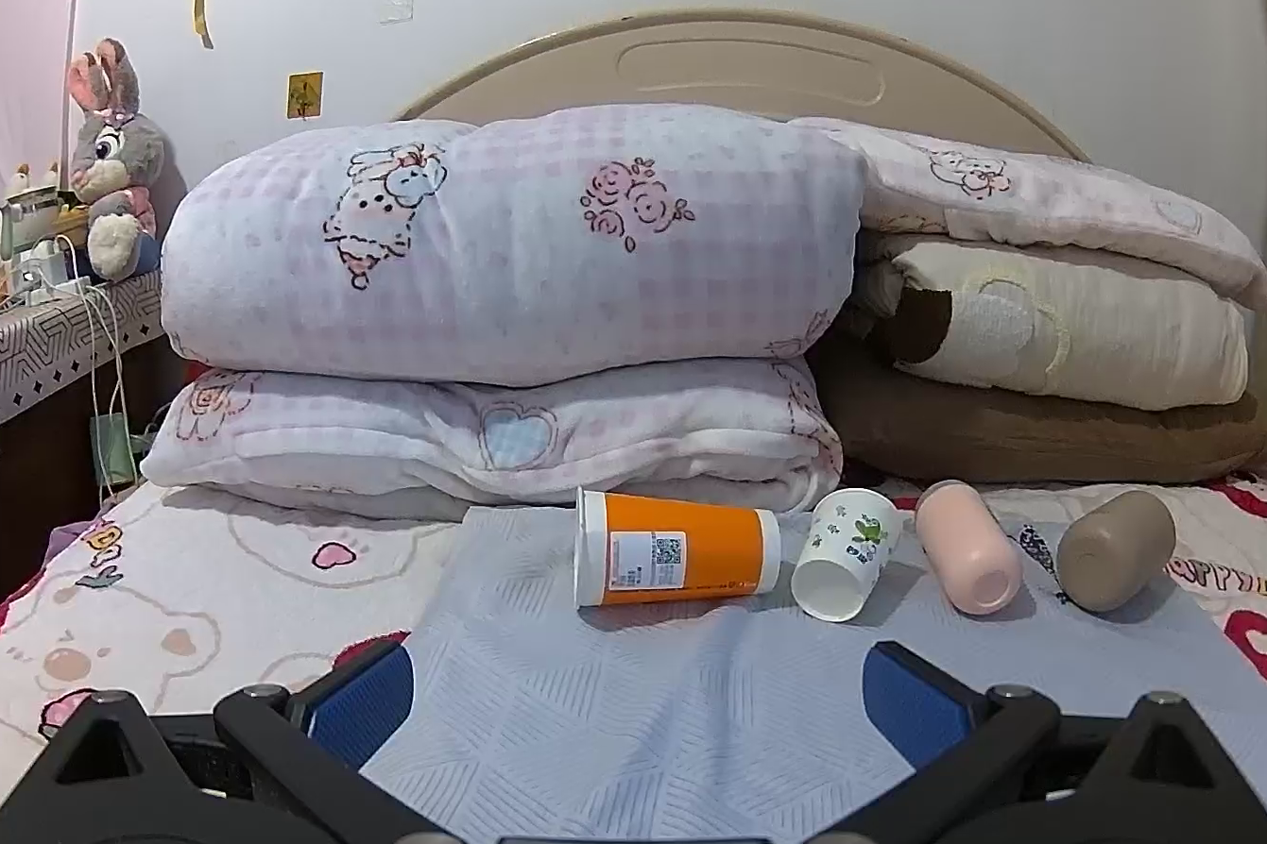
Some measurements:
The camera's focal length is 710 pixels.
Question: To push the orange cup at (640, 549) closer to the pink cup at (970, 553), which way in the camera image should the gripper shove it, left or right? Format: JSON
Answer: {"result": "right"}

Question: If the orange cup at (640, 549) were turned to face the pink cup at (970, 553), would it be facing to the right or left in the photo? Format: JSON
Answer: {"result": "right"}

